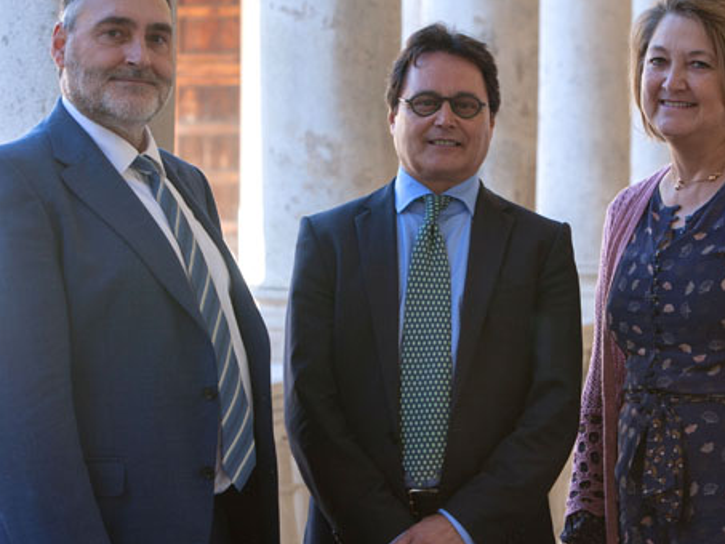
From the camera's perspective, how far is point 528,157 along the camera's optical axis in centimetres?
616

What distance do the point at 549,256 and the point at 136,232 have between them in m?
0.82

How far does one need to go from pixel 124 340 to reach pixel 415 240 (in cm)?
66

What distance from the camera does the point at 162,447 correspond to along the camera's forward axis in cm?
229

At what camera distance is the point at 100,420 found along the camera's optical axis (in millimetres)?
2251

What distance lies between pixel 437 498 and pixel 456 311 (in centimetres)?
34

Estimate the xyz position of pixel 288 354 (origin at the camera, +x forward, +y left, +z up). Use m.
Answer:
(2.62, 0.13, -0.15)

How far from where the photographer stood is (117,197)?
7.66ft

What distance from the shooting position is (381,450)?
101 inches

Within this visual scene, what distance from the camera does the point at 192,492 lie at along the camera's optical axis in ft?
7.61

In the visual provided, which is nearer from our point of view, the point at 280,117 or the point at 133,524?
the point at 133,524

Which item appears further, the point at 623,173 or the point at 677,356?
the point at 623,173

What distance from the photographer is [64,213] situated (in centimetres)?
226

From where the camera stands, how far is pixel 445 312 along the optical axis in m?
2.64

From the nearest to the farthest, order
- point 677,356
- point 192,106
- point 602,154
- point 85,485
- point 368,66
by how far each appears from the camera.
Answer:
point 85,485
point 677,356
point 368,66
point 602,154
point 192,106

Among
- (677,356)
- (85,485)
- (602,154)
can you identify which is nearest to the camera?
(85,485)

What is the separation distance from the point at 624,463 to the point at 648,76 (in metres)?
0.71

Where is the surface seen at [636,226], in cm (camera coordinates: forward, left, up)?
(272, -52, 9)

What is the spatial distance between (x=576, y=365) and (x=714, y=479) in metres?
0.32

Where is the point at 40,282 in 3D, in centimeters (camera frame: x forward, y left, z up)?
(216, 48, -2)

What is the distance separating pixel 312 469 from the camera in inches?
101

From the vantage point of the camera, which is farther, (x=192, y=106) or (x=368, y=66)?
(x=192, y=106)

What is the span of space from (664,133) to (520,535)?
782mm
